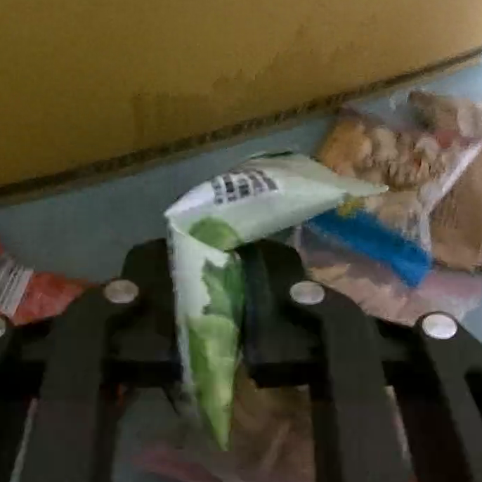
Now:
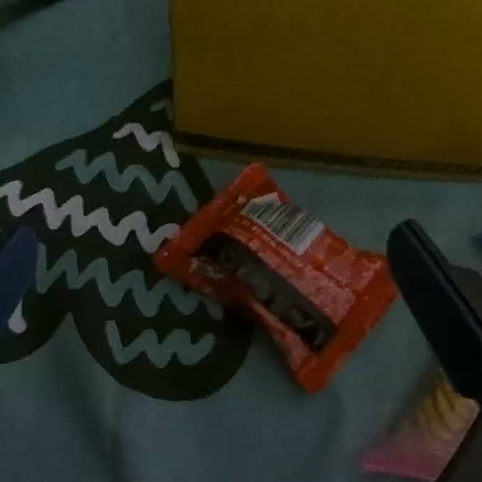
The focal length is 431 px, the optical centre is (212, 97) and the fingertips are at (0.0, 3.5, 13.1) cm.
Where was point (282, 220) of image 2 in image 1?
out of view
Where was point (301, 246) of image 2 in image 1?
[11, 304]
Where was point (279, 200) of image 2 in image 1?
out of view
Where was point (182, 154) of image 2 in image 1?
out of view
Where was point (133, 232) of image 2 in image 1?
out of view
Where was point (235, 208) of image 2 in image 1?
out of view
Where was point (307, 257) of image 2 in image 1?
[20, 314]
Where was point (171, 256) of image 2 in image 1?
out of view
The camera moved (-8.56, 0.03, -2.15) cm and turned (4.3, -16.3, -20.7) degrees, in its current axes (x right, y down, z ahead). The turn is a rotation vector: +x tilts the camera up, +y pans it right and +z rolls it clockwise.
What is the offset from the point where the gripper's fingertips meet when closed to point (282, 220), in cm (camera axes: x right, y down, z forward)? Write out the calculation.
Same point in image 1: out of view, so can't triangulate
Depth ≈ 16.0 cm
Right of the camera ≈ 2.7 cm
Down from the camera ≈ 4.8 cm
From the fingertips = (right, down, depth) - fingertips = (2.7, 4.8, 16.0) - (0.0, 3.5, 13.1) = (2.7, 1.3, 2.9) cm
Is that point where the fingertips would close? no
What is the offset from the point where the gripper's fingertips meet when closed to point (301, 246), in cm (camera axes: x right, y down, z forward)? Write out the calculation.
Same point in image 1: (11, 304)
Lens distortion: too large to triangulate
Depth ≈ 15.3 cm
Right of the camera ≈ 3.3 cm
Down from the camera ≈ 5.6 cm
From the fingertips = (right, down, depth) - fingertips = (3.3, 5.6, 15.3) - (0.0, 3.5, 13.1) = (3.3, 2.1, 2.2) cm
Is that point where the fingertips would close? no
